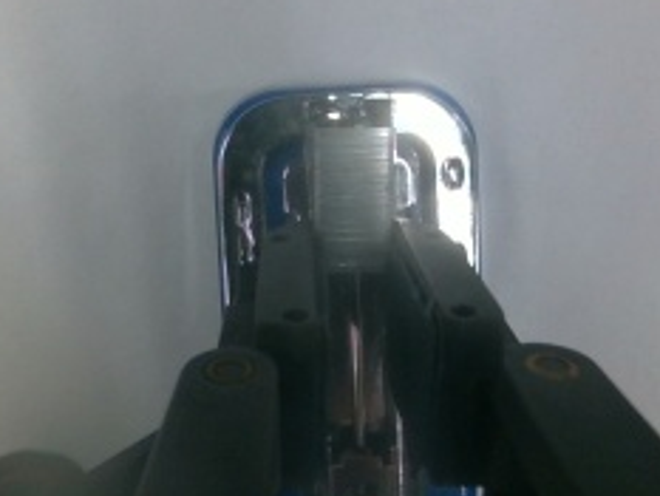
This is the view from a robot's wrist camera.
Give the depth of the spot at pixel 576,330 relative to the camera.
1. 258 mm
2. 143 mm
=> 2.
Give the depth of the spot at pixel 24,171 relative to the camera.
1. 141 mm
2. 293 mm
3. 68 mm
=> 1.
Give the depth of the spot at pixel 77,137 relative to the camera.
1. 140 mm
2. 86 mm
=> 1.
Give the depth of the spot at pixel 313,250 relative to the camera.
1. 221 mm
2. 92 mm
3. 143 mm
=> 2.
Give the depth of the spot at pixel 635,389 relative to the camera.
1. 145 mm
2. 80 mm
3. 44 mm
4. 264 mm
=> 1.
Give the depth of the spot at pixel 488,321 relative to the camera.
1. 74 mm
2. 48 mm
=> 1.
